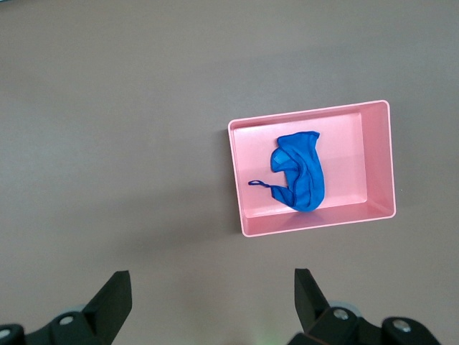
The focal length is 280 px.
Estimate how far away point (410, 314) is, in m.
0.703
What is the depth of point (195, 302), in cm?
70.2
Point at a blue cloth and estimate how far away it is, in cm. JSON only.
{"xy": [295, 157], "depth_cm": 63.1}
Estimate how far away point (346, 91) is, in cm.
63.3
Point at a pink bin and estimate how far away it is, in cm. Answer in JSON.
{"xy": [354, 145], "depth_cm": 64.7}
